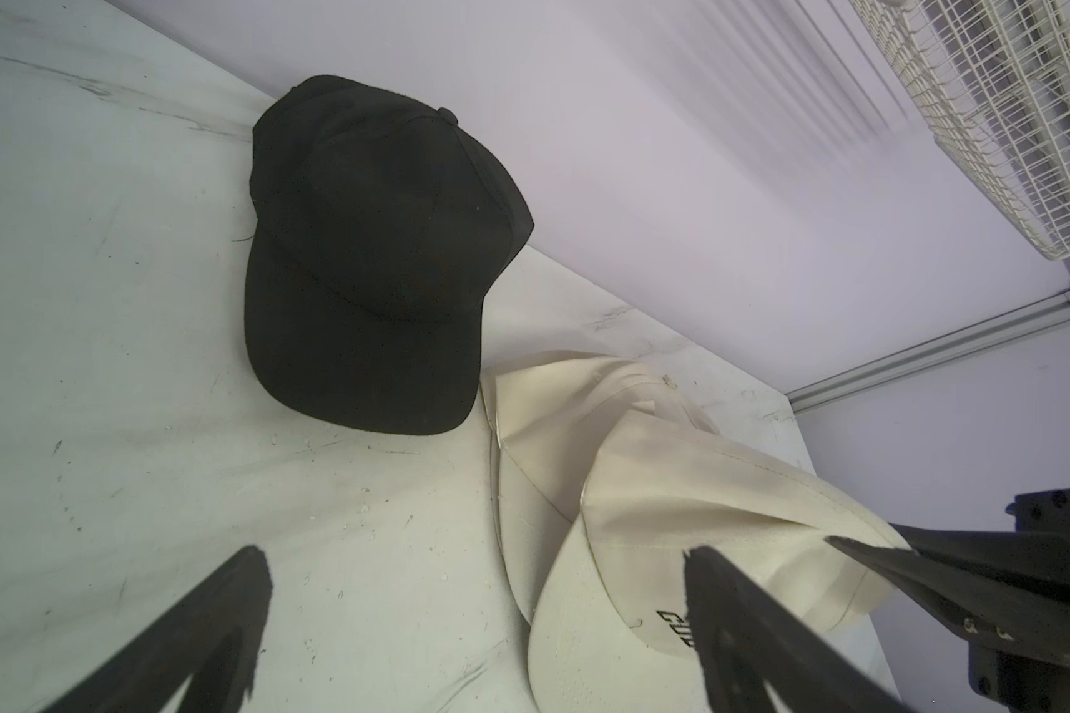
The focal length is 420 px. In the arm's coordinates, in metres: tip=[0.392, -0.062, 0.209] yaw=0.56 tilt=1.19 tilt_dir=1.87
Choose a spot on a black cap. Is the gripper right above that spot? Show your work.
Black cap: pixel (373, 256)
Spot straight below the gripper: (286, 627)
Gap right in the picture ≈ -0.013 m (as if seen from straight overhead; perspective puts the point's pixel right of the landing spot)
Gap up in the picture ≈ 0.183 m
Picture right, in the arm's axes = (cos(yaw), sin(yaw)) = (cos(0.56), sin(0.56)) = (0.847, 0.531)
Picture up, in the arm's axes = (-sin(yaw), cos(yaw)) = (-0.531, 0.847)
Move = gap right × picture right + gap up × picture up = -0.013 × (0.847, 0.531) + 0.183 × (-0.531, 0.847) = (-0.108, 0.148) m
Goal = tip + move = (0.392, -0.062) + (-0.108, 0.148) = (0.284, 0.086) m
Distance to move = √((-0.108)² + 0.148²) = 0.183 m
Lined up (within 0.02 m)? 0.183 ≥ 0.02, so no
